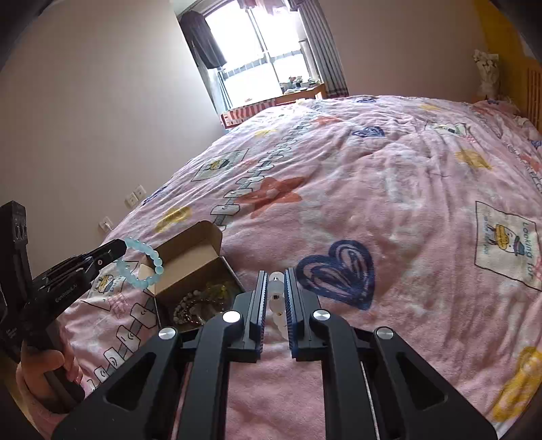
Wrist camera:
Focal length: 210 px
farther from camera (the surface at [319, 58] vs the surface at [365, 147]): surface at [319, 58]
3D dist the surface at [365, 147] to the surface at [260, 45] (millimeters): 2600
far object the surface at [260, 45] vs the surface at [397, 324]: surface at [260, 45]
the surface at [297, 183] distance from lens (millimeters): 490
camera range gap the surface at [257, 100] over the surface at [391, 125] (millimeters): 1478
